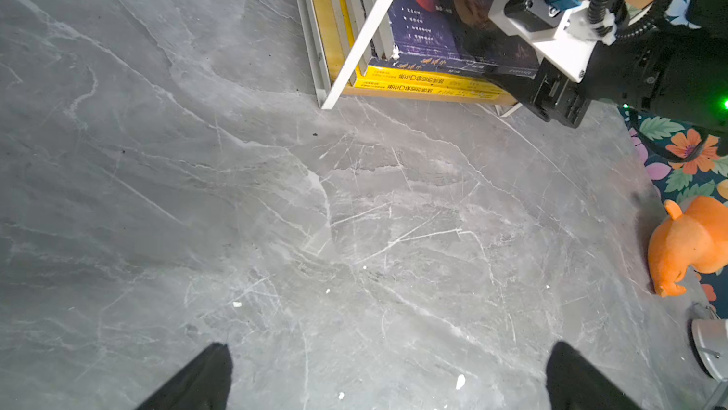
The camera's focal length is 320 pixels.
Operator: How big is the sideways gap from the hand to the navy book at 446,35, and which way, in inches?
Robot: 2.2 inches right
Operator: Forward gap along the gripper's axis between gripper tips and the navy book at 446,35, in inches?
Robot: ~10.4 inches
Operator: For the tool to point directly at the navy book at 446,35, does it move up or down in the camera picture?
Robot: Up
